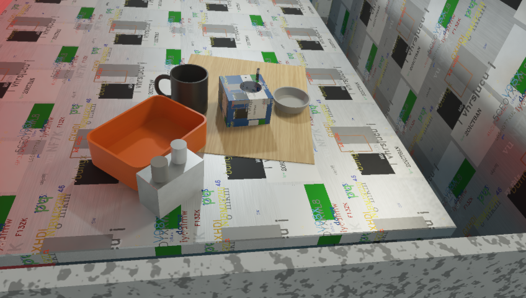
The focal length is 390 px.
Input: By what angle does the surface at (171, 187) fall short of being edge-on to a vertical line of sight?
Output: 0 deg
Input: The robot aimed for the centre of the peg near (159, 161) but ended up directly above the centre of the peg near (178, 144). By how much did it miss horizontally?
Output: 49 mm
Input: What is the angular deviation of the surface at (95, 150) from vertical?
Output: 0 deg
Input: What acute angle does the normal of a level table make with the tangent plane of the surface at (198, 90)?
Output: 0 deg
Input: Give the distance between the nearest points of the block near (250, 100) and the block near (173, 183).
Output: 162 mm
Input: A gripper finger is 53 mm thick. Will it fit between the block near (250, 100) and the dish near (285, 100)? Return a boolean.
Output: false
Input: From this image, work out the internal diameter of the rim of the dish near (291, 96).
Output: 82 mm
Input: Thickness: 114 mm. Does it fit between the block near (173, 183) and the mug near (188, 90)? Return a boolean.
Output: true
